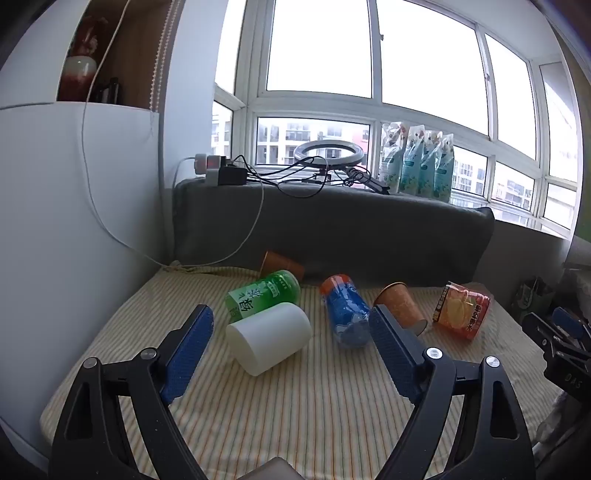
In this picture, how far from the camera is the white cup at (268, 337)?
Along the camera's viewing axis, the white cup at (268, 337) is 9.9 inches out.
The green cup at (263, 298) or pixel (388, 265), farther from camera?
Of the green cup at (263, 298) and pixel (388, 265), the one with the larger depth is pixel (388, 265).
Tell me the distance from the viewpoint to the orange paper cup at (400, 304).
The camera is separated from the orange paper cup at (400, 304) by 12.8 inches.
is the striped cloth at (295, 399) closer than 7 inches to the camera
no
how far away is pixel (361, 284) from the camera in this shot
Pixel (361, 284) appears at a camera distance of 20.5 inches.
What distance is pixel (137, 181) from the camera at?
In this image, the depth of pixel (137, 181) is roughly 16.1 inches.
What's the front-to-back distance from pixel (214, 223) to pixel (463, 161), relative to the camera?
Seen from the camera, pixel (463, 161) lies further off than pixel (214, 223) by about 22.2 inches.
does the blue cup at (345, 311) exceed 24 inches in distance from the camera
no
